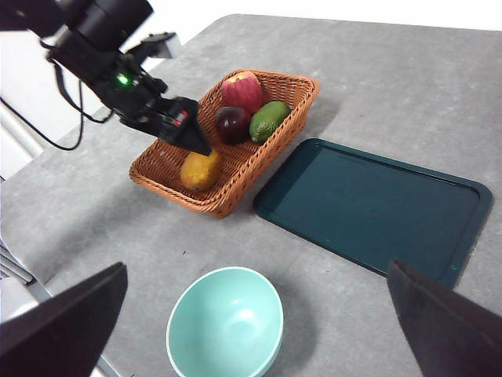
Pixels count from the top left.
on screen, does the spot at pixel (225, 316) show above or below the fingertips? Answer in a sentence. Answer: The spot at pixel (225, 316) appears below the fingertips in the image.
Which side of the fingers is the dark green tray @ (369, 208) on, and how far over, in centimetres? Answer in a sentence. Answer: Lining my fingers up with the dark green tray takes a sideways move of 14.3 cm right.
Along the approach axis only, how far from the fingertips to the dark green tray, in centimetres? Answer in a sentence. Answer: Ignoring sideways offset, the dark green tray is ahead of the fingertips along the approach axis by 30.5 cm.
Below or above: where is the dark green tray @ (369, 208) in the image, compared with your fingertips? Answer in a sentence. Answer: The dark green tray @ (369, 208) appears above the fingertips in the image.
